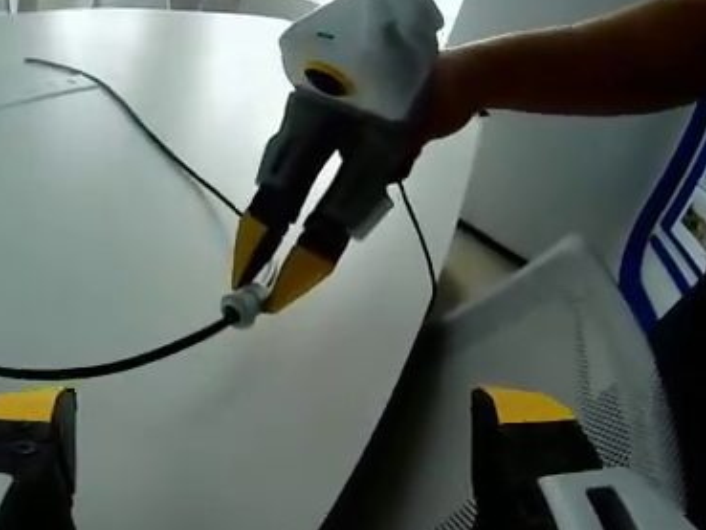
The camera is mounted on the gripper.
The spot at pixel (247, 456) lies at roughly 22.8 centimeters from the camera.
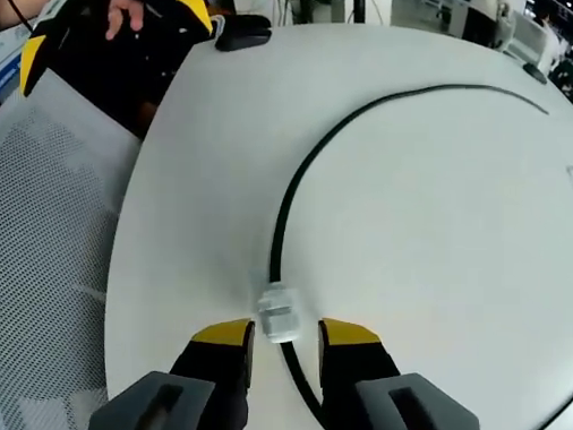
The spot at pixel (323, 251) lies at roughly 14.9 centimeters from the camera.
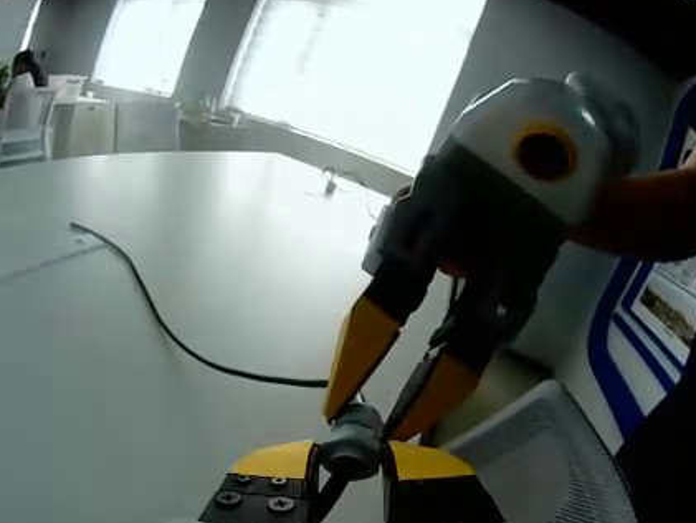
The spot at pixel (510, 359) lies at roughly 231.9 centimeters from the camera.
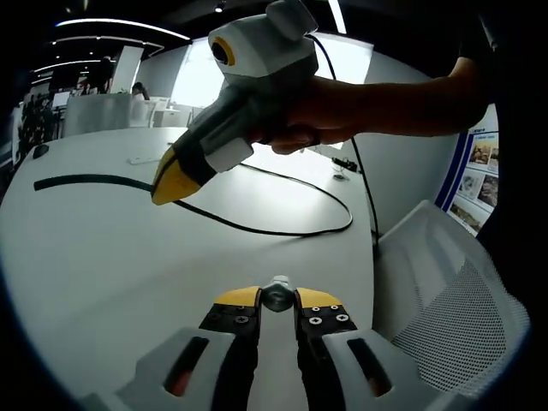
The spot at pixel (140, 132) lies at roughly 65.7 centimeters from the camera.
